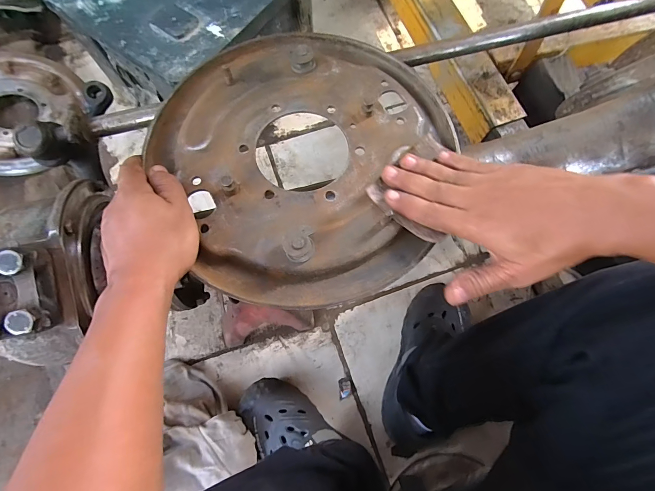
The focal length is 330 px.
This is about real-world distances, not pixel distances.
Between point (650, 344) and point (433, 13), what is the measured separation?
2.126 feet

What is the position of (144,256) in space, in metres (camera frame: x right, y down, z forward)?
(-0.139, 0.008, 0.251)

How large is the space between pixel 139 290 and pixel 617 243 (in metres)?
0.330

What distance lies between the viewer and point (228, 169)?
0.317 metres

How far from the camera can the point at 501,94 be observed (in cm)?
59.0

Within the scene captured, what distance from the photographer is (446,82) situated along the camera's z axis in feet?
2.122

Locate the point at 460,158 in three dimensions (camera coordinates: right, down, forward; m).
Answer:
(0.125, -0.081, 0.310)

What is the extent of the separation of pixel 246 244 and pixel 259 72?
186 millimetres

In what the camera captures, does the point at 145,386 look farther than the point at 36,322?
No

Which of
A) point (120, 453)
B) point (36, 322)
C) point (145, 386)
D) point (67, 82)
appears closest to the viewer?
point (120, 453)

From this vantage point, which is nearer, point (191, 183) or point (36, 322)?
point (36, 322)

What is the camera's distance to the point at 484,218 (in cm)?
26.4

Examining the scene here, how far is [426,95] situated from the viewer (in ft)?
1.173

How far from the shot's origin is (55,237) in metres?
0.272

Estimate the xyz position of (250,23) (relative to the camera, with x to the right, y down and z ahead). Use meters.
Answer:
(-0.129, -0.370, 0.552)

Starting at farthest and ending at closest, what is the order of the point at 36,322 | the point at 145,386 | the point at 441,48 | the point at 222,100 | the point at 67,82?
the point at 67,82
the point at 441,48
the point at 222,100
the point at 36,322
the point at 145,386

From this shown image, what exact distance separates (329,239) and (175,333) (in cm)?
47.2

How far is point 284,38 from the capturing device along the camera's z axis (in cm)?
38.2

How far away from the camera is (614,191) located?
22.0 cm

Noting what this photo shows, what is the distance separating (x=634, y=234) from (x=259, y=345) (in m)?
0.562

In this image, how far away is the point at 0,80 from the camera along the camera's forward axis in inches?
26.55

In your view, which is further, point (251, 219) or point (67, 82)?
point (67, 82)

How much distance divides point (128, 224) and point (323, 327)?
0.440m
